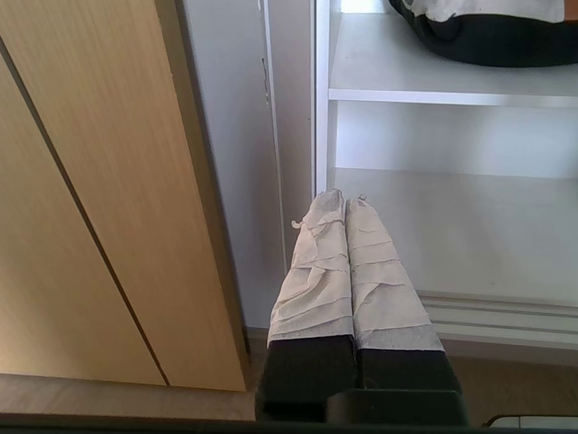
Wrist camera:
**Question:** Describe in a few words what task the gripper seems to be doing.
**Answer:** Reaching toward a cabinet

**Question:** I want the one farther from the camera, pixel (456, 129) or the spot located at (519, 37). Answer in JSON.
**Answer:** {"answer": "pixel (456, 129)"}

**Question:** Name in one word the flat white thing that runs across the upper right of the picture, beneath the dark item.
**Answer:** Shelf

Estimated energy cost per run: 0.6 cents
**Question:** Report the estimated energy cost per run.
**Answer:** 0.6 cents

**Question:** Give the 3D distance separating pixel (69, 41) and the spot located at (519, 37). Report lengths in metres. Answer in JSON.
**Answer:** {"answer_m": 0.59}

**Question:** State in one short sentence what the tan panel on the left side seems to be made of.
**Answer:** It seems to be made of wood or a wood-look laminate.

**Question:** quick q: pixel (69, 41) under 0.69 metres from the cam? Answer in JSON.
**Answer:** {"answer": true}

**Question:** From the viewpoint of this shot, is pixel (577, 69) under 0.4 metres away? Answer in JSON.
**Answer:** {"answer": false}

